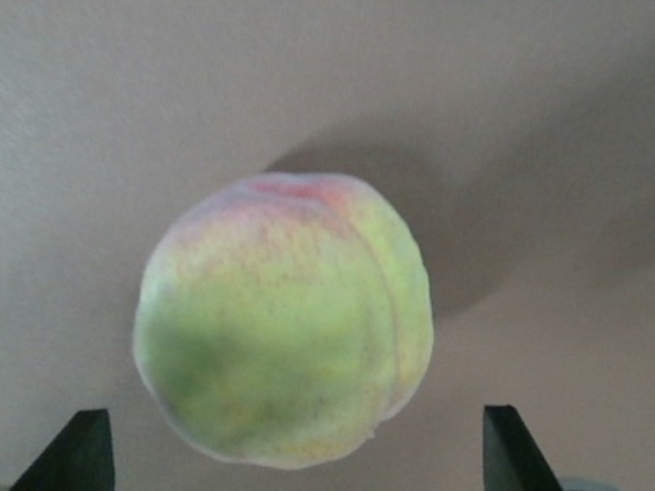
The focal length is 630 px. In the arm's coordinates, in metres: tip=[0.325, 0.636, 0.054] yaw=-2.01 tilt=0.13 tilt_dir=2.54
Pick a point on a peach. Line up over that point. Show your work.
Peach: pixel (287, 317)
Spot straight below the gripper: (298, 418)
Gap right in the image ≈ 0.000 m
Gap up in the image ≈ 0.038 m
Image right, in the arm's axes = (cos(yaw), sin(yaw)) = (cos(-2.01), sin(-2.01)) = (-0.425, -0.905)
Image up, in the arm's axes = (-sin(yaw), cos(yaw)) = (0.905, -0.425)
Move = gap right * image right + gap up * image up = 0.000 * (-0.425, -0.905) + 0.038 * (0.905, -0.425) = (0.034, -0.016) m
Target = tip + move = (0.325, 0.636) + (0.034, -0.016) = (0.359, 0.620) m
Length of the move = sqrt(0.034^2 + (-0.016)^2) = 0.038 m
Lined up before the move (within 0.02 m)? 0.038 >= 0.02, so no
